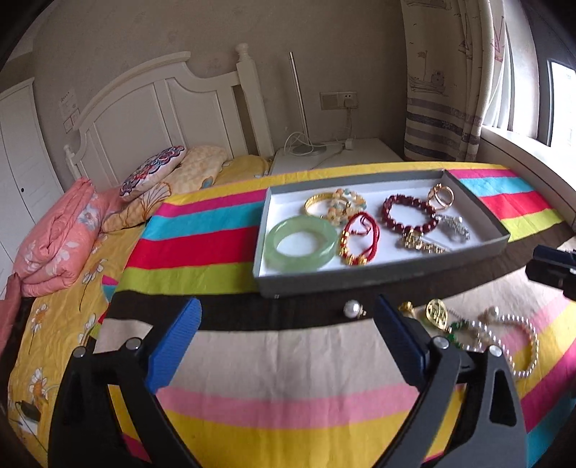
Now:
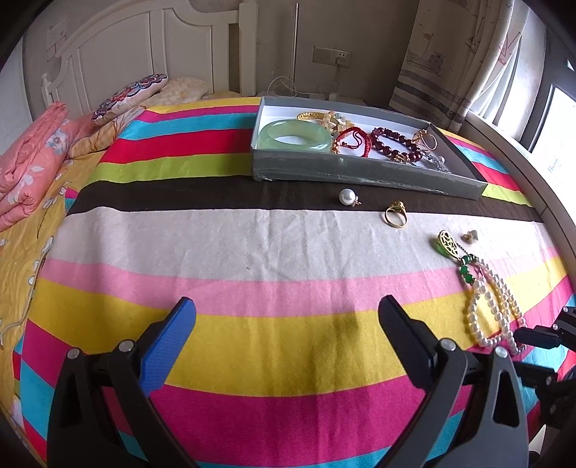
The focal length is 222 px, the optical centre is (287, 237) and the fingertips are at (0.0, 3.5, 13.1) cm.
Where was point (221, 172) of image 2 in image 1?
[235, 287]
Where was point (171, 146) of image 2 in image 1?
[189, 252]
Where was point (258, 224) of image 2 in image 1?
[267, 349]
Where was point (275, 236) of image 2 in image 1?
[283, 359]
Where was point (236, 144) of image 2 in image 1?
[248, 249]
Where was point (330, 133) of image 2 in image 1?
[337, 224]
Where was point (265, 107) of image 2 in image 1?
[273, 197]
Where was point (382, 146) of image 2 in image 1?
[394, 224]
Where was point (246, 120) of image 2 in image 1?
[257, 213]
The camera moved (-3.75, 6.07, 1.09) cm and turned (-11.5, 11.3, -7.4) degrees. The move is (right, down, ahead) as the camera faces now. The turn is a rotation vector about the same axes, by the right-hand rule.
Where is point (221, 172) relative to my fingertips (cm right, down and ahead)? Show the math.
In image 1: (235, 287)
Lens distortion: too large to triangulate
Estimated depth ≈ 19.9 cm
Right of the camera ≈ -6.2 cm
Down from the camera ≈ -6.2 cm
Offset = (right, down, depth) − fingertips = (-6.2, -6.2, 19.9) − (0.0, 3.5, 13.1) = (-6.2, -9.7, 6.8) cm
Is that point where the fingertips would close? no
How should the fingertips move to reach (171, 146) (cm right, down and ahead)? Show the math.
In image 1: (189, 252)
Lens distortion: too large to triangulate
Estimated depth ≈ 23.4 cm
Right of the camera ≈ -14.5 cm
Down from the camera ≈ -11.3 cm
Offset = (right, down, depth) − fingertips = (-14.5, -11.3, 23.4) − (0.0, 3.5, 13.1) = (-14.5, -14.8, 10.3) cm
Is that point where the fingertips would close? no
